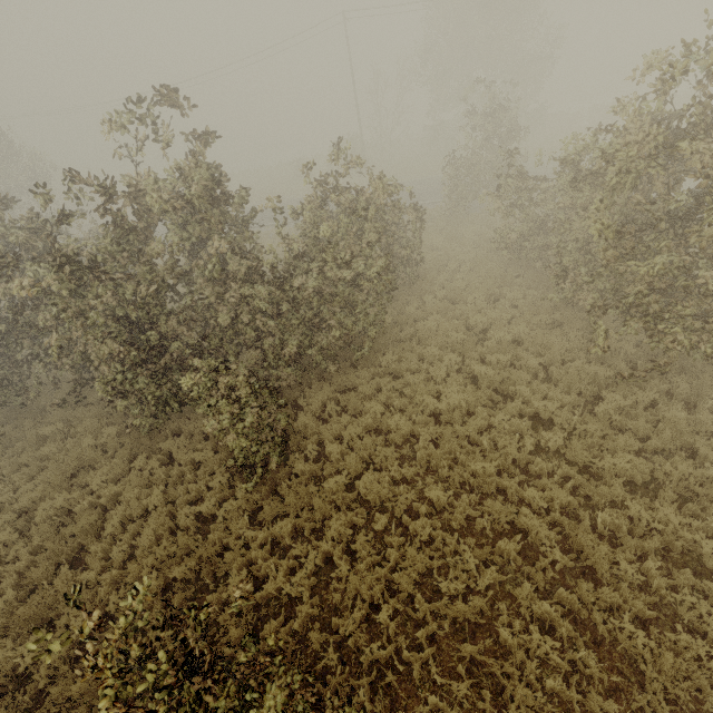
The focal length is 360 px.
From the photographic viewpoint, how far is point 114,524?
330 inches

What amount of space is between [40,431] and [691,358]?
1830 cm

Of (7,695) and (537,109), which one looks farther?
(537,109)

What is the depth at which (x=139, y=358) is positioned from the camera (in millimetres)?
8320

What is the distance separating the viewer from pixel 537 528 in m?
6.32

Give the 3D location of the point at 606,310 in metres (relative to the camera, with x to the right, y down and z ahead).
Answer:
(5.90, -1.09, 8.41)

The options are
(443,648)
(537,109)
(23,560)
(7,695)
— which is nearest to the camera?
(443,648)

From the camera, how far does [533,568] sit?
19.4ft

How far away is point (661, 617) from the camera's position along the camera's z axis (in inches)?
211

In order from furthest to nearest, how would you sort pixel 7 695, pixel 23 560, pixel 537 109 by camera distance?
pixel 537 109, pixel 23 560, pixel 7 695

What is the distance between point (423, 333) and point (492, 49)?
86.9 ft

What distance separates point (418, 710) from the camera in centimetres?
497

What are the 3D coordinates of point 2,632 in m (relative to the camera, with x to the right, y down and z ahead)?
(-6.92, 5.39, 6.97)

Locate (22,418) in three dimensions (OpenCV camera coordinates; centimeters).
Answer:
(-1110, 206, 1186)

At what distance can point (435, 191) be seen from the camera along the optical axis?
25312 millimetres

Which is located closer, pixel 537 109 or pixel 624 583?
pixel 624 583

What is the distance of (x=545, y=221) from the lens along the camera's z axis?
13.0 m

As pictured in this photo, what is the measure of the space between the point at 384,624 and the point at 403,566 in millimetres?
908

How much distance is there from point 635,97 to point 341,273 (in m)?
7.79

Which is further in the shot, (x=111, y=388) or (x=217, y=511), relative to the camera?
(x=111, y=388)

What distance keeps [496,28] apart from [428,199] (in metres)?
13.7

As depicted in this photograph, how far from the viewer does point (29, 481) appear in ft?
33.1
